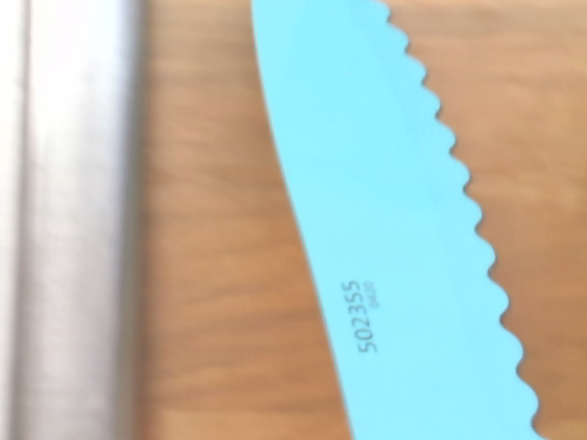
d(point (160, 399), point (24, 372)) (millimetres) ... 33
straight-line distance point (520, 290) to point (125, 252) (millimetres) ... 94
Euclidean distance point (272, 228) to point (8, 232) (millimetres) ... 63
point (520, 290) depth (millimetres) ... 236
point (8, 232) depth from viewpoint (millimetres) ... 226
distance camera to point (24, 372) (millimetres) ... 221
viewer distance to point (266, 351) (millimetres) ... 236
